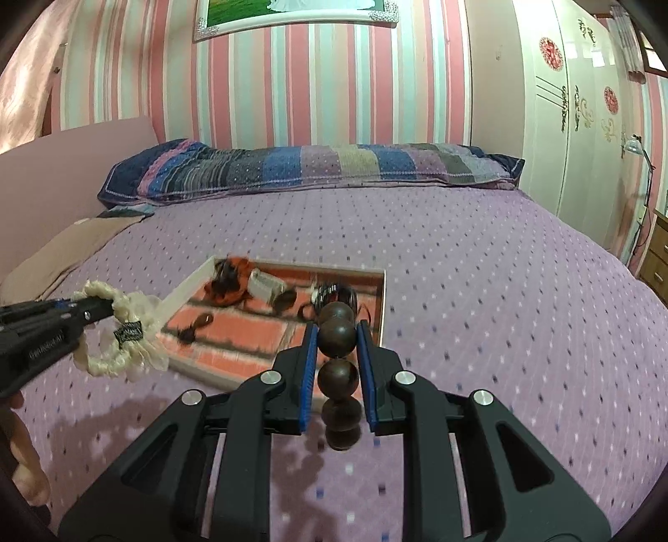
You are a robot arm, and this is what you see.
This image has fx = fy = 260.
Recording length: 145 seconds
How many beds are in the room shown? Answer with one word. One
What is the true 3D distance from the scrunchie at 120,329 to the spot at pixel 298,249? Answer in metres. 0.433
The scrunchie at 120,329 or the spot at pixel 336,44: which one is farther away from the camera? spot at pixel 336,44
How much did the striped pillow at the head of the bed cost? The photo can't tell us what the pillow cost.
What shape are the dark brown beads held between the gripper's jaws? The beads are round, like little balls.
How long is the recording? 145 seconds
